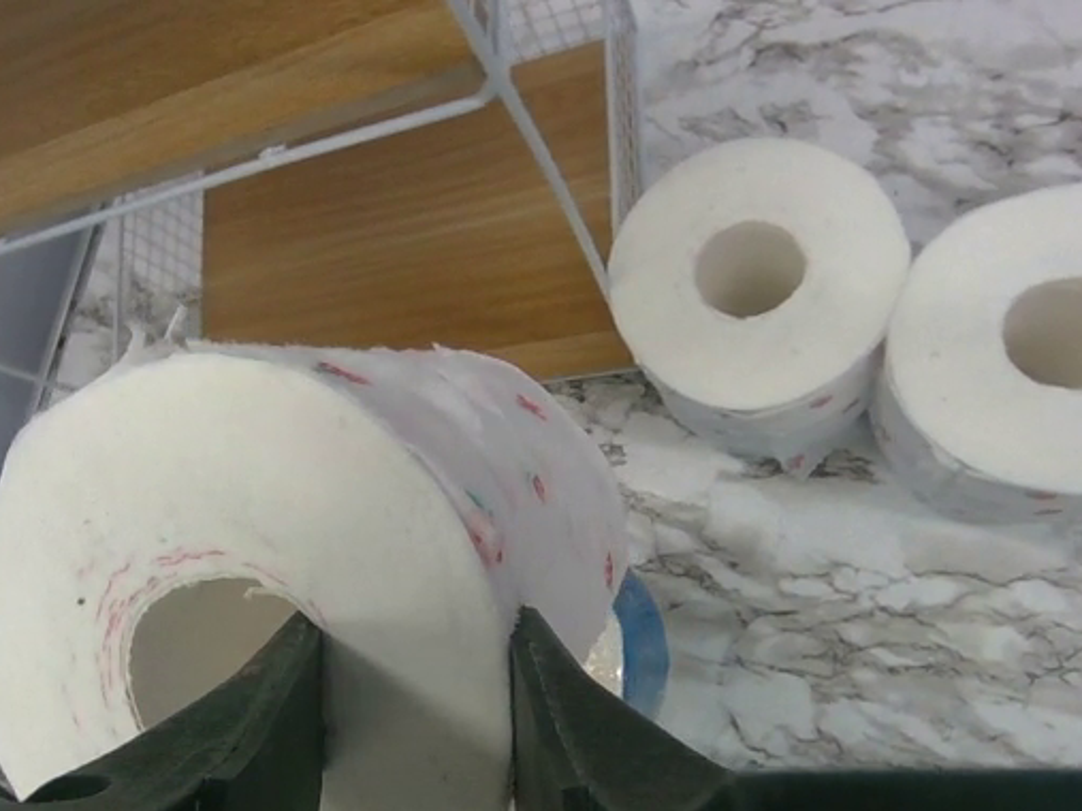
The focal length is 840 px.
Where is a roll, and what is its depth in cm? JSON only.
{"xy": [760, 261], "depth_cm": 32.9}
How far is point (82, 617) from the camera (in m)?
0.146
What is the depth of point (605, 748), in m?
0.083
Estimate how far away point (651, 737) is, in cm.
8.7
